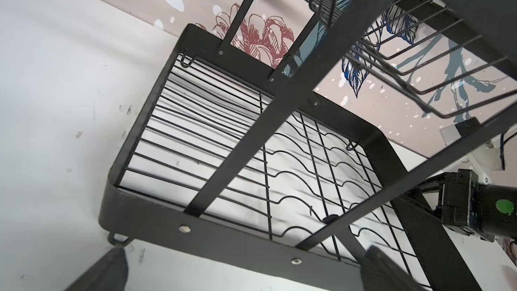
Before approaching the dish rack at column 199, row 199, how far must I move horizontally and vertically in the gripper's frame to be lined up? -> Left 0.030 m, then down 0.041 m
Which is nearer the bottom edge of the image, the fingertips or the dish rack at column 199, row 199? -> The fingertips
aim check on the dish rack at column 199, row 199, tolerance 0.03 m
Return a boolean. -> False
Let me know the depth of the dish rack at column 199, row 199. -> 0.177 m
